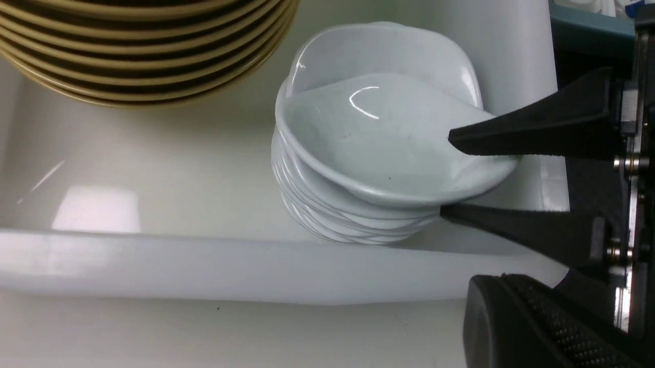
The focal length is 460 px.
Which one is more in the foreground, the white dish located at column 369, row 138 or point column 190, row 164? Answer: The nearer one is the white dish located at column 369, row 138.
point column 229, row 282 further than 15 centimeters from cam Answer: yep
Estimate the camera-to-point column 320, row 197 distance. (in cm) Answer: Point column 320, row 197 sits about 26.1 centimeters away.
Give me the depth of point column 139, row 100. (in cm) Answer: It's roughly 28.6 centimeters from the lens.
